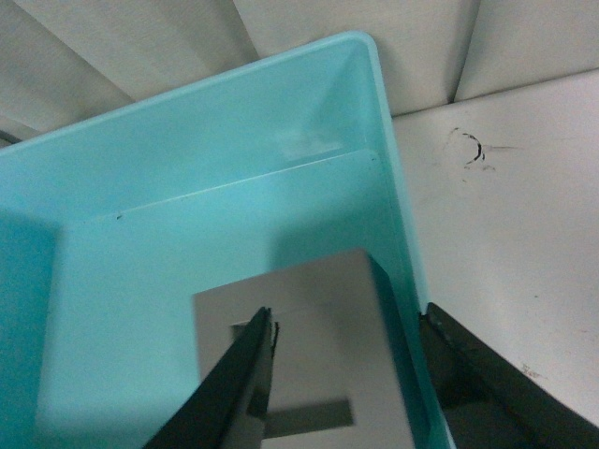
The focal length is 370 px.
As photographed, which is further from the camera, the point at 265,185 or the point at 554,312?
the point at 265,185

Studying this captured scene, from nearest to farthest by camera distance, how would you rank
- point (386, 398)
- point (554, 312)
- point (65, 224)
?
point (386, 398), point (554, 312), point (65, 224)

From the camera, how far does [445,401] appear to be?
0.085 m

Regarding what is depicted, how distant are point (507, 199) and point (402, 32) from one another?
12.3 cm

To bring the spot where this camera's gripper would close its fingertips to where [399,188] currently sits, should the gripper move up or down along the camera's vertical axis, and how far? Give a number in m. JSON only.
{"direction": "up", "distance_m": 0.039}

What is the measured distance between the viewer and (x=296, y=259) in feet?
0.864

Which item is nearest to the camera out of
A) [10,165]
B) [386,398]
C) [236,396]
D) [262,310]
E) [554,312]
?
[236,396]

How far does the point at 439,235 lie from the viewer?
0.242 metres

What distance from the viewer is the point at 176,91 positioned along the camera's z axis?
0.205m

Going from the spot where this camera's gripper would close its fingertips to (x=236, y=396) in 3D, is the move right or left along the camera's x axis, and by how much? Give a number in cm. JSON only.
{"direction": "left", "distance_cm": 2.0}

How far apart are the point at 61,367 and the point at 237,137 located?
0.237 meters

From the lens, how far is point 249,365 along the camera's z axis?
7.6 centimetres

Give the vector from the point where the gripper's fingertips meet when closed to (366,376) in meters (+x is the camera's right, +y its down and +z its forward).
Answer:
(0.019, 0.038, 0.052)

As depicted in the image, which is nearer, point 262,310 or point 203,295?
point 262,310

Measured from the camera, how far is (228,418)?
6.3cm

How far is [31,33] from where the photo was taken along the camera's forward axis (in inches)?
7.11

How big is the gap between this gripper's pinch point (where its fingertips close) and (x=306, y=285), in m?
0.074

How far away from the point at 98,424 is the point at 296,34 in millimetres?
298

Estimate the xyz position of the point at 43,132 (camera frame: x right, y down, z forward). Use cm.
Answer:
(-16.3, -6.1, 23.4)

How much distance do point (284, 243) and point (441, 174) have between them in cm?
11.9

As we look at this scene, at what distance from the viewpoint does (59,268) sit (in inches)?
12.98

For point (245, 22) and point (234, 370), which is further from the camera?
point (245, 22)

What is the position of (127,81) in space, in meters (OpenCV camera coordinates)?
(-0.097, -0.082, 0.207)

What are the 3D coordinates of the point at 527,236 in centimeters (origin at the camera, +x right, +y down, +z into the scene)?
(13.9, 0.4, 22.7)

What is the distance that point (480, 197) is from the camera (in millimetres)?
241

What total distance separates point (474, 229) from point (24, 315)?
1.140 ft

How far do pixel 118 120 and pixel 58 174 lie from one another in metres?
0.083
